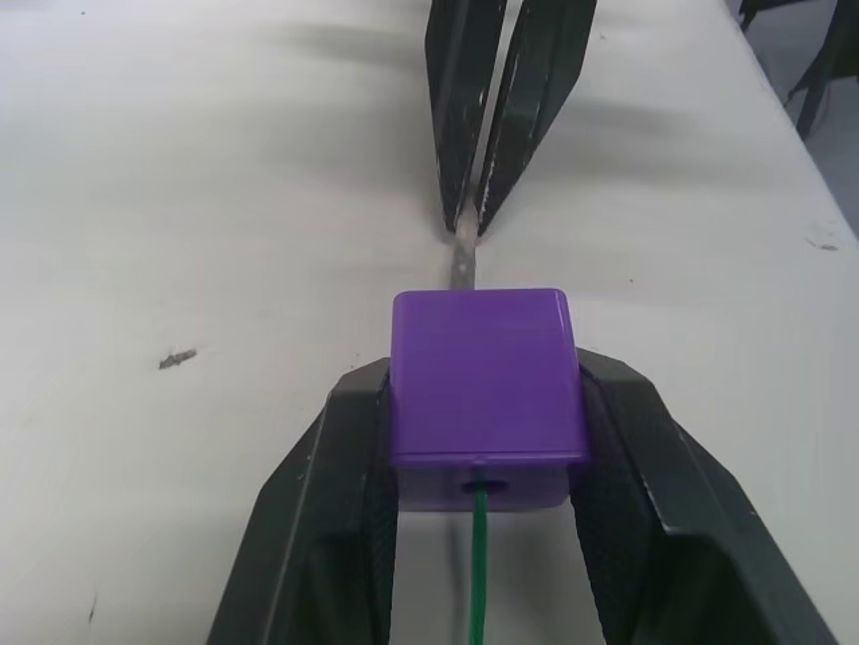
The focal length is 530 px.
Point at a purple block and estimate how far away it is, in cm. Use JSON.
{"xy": [486, 380], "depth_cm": 7.9}
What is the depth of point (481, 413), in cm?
7.6
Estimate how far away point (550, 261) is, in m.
0.121
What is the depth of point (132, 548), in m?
0.085
